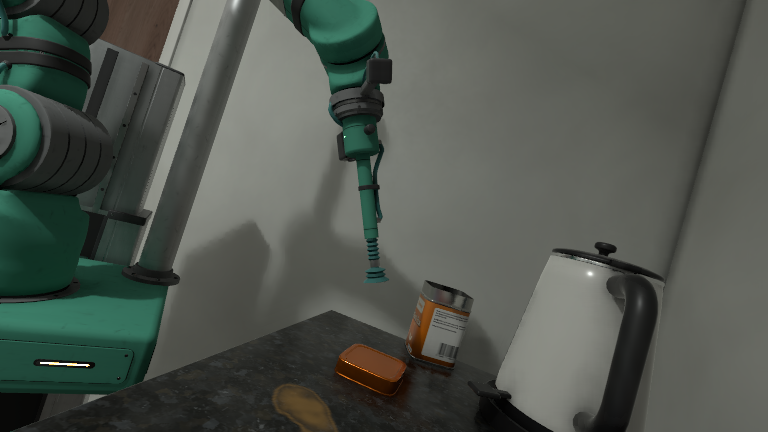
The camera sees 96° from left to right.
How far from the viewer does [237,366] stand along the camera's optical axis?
353 millimetres

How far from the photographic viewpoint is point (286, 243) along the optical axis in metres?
1.00

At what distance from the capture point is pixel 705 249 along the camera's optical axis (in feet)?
2.18

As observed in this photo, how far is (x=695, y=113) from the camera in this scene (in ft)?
2.57

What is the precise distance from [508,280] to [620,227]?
27.6cm

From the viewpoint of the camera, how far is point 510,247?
0.85 m

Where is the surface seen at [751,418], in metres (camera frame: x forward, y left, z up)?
(0.467, -0.491, -0.271)

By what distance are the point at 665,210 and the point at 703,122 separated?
0.701 feet

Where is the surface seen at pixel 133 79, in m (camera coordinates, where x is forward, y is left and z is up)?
(0.627, 0.450, 0.245)

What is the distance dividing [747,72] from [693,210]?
289 millimetres

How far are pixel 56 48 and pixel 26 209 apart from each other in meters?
0.20

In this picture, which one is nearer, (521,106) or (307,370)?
(307,370)

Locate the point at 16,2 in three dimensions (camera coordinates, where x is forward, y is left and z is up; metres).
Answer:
(0.407, 0.428, 0.249)

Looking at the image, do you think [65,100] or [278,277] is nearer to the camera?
[65,100]

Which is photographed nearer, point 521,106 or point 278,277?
point 521,106

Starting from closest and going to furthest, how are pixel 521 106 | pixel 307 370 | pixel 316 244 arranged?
1. pixel 307 370
2. pixel 521 106
3. pixel 316 244

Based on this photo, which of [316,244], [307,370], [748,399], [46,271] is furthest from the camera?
[316,244]

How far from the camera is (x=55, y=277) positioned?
443 millimetres

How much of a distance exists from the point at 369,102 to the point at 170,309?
39.72 inches

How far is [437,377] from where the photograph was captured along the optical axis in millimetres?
490

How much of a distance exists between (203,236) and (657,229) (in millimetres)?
1203

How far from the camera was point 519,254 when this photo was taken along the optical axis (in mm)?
843

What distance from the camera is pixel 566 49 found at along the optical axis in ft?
2.85
